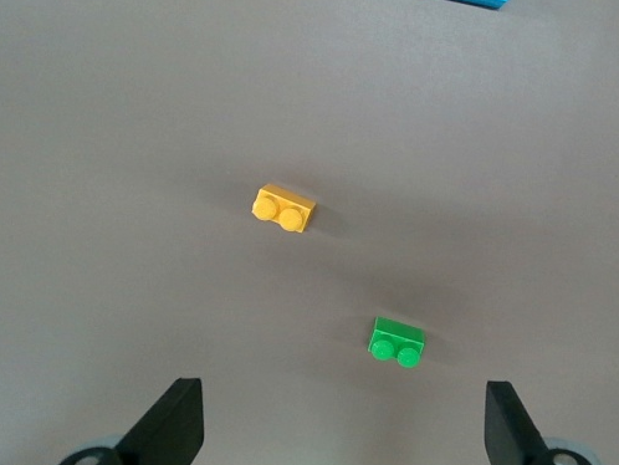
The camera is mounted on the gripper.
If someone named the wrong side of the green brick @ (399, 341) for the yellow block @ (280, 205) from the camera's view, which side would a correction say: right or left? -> left
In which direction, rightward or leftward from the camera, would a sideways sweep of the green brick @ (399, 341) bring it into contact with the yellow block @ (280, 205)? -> leftward
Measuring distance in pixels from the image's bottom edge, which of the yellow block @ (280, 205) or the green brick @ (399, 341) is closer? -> the green brick
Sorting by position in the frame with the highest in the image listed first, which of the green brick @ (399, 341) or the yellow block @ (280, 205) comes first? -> the yellow block
